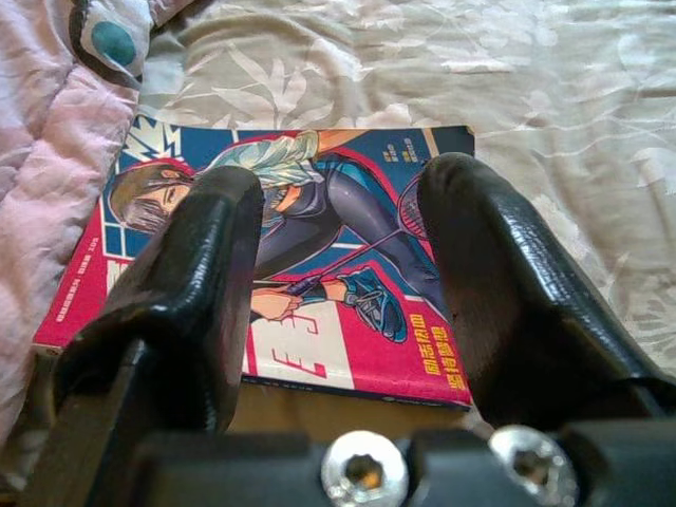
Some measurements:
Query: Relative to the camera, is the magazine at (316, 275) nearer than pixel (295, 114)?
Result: Yes
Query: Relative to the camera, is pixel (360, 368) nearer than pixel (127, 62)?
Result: Yes
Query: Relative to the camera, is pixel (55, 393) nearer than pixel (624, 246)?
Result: Yes
